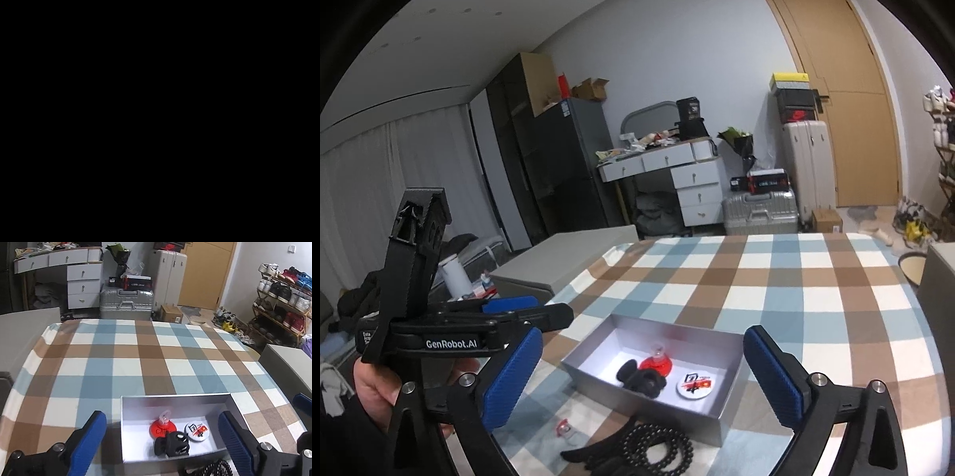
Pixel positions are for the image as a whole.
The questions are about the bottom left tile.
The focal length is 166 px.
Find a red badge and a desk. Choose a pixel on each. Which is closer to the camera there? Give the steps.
Red badge: at (159, 427), depth: about 25.4 cm
Desk: at (108, 359), depth: about 37.9 cm
Comparison: 25.4 < 37.9
Closer to the camera: red badge
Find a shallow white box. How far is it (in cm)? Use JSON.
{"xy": [135, 428], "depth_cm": 25.3}
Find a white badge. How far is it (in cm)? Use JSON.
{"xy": [196, 430], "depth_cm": 26.2}
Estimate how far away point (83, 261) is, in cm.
114.2
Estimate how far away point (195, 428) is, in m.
0.266
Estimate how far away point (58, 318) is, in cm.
48.5
